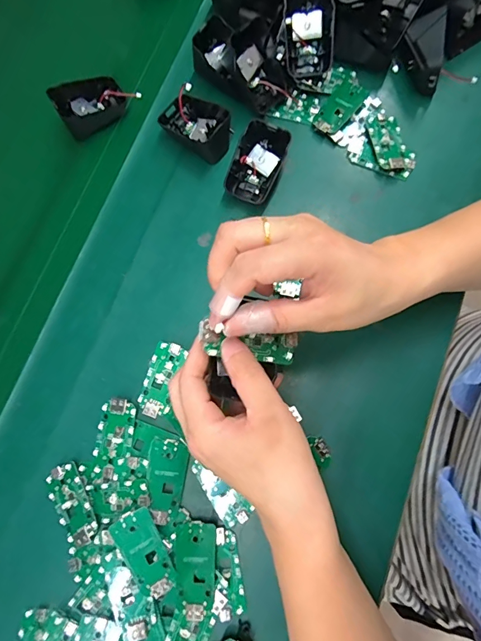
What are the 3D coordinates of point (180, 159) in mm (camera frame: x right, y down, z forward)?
(-61, -163, 396)

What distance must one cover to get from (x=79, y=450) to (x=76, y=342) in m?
0.10

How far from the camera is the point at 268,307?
22.5 centimetres

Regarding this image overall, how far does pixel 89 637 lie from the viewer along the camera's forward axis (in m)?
0.29

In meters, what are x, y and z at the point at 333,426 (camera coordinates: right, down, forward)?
(0.078, 0.089, 0.326)

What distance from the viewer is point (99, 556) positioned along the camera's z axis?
0.983 feet

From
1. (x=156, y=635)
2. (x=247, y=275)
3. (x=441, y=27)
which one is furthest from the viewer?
(x=441, y=27)

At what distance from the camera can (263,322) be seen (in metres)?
0.23

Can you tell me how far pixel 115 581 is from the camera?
0.29m

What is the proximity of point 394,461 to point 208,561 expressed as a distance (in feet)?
0.55

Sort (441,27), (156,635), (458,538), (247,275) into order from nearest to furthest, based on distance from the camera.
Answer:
1. (247,275)
2. (458,538)
3. (156,635)
4. (441,27)

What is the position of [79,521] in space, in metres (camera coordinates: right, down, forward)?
(-0.132, 0.164, 0.315)

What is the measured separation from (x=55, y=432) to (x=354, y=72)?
1.491ft

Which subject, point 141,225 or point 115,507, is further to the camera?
point 141,225

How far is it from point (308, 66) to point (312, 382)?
12.10 inches

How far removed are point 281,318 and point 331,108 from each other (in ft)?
0.91

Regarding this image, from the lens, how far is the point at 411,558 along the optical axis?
37.5 centimetres

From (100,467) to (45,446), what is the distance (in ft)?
0.18

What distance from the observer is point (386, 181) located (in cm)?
38.2

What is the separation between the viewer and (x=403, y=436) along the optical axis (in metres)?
0.32

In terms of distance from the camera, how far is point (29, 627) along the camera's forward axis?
30.0 cm

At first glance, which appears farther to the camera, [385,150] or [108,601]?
[385,150]

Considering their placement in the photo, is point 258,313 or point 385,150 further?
point 385,150
